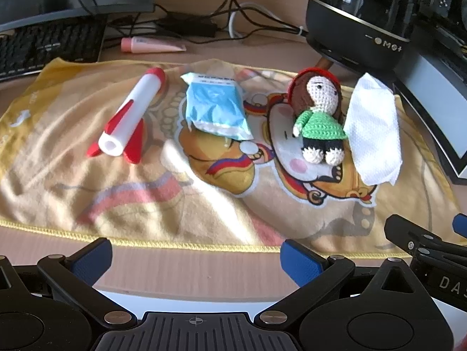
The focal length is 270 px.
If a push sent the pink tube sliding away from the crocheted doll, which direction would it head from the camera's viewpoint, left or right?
Left.
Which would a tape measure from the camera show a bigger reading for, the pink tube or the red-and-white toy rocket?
The pink tube.
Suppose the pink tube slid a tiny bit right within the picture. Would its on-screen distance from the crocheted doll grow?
No.
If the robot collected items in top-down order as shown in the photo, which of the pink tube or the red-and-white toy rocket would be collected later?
The red-and-white toy rocket.
